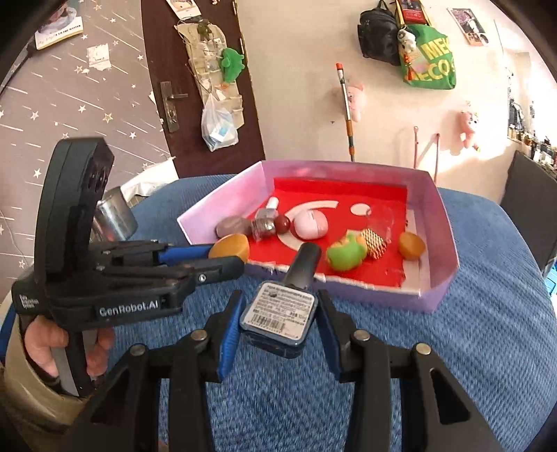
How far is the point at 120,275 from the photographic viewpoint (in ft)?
0.32

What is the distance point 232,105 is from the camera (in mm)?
1042

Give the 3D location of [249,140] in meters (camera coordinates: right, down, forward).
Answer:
(-0.204, -0.689, 1.330)

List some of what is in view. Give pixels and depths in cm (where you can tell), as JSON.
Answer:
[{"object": "counter", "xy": [487, 347]}, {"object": "dark bottle", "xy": [278, 312], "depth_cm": 10.1}]

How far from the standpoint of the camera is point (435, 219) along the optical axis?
216mm

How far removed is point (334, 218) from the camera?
324 mm

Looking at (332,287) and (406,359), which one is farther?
(332,287)

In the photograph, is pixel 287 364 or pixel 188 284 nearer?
pixel 188 284

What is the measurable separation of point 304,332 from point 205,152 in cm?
112.8

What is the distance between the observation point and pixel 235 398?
143mm

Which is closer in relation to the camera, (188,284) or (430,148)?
(188,284)

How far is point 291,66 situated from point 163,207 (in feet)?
3.99

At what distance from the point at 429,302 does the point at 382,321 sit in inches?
1.96

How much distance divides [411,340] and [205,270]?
0.19 meters

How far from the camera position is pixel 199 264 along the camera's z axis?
0.14 m

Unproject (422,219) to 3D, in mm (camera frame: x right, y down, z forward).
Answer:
(226, -34, 280)

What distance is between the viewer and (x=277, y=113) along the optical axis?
1.29m

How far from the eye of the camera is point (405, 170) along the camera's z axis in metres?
0.29
